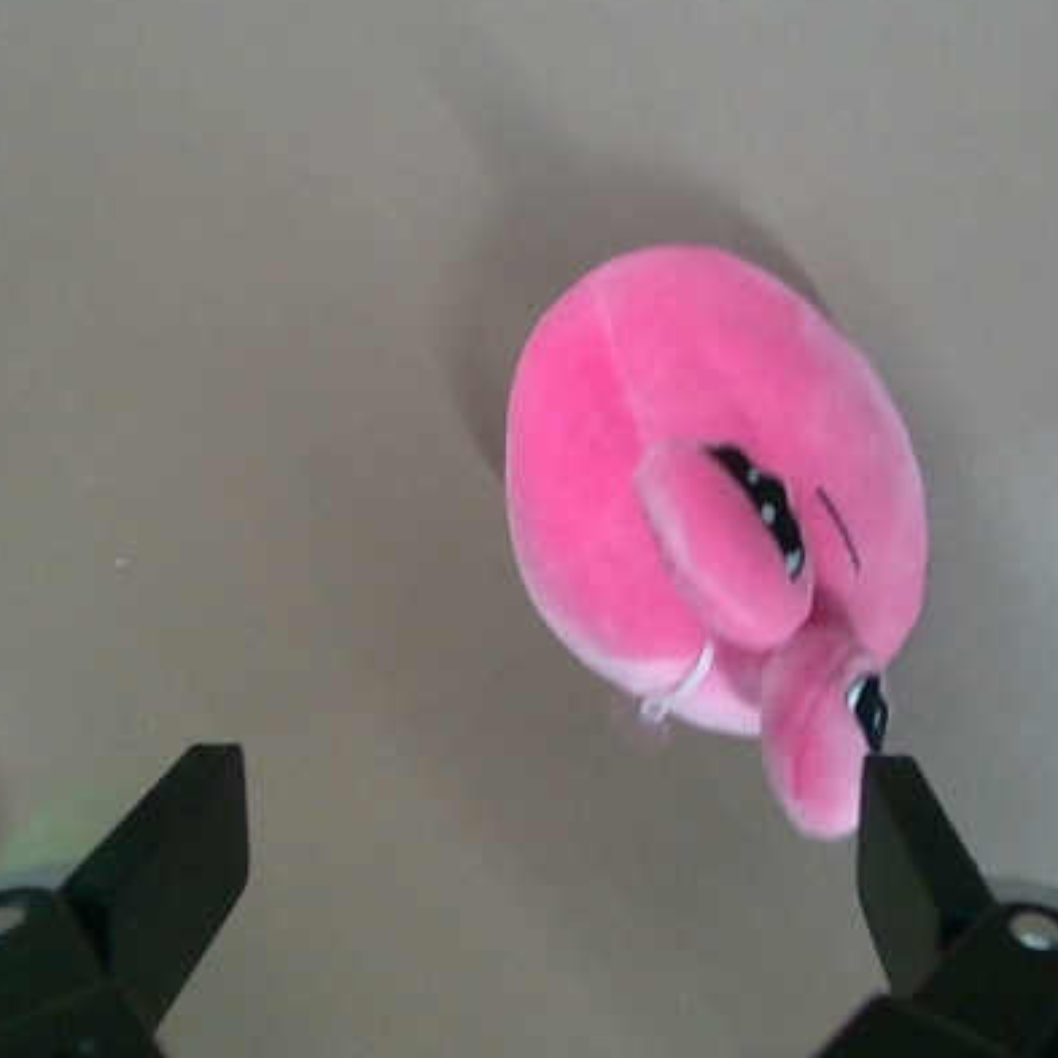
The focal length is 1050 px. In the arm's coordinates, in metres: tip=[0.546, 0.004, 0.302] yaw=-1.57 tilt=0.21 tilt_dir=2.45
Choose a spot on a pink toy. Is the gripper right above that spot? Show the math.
Pink toy: pixel (714, 485)
Going straight down, the gripper lands at: (640, 545)
Gap right in the picture ≈ 0.020 m
Gap up in the picture ≈ 0.016 m
Picture right, in the arm's axes = (cos(yaw), sin(yaw)) = (cos(-1.57), sin(-1.57)) = (0.001, -1.000)
Picture up, in the arm's axes = (-sin(yaw), cos(yaw)) = (1.000, 0.001)
Move = gap right × picture right + gap up × picture up = 0.020 × (0.001, -1.000) + 0.016 × (1.000, 0.001) = (0.016, -0.020) m
Target = tip + move = (0.546, 0.004) + (0.016, -0.020) = (0.562, -0.016) m
Length of the move = √(0.016² + (-0.020)²) = 0.026 m
Lined up (within 0.02 m)? 0.026 ≥ 0.02, so no
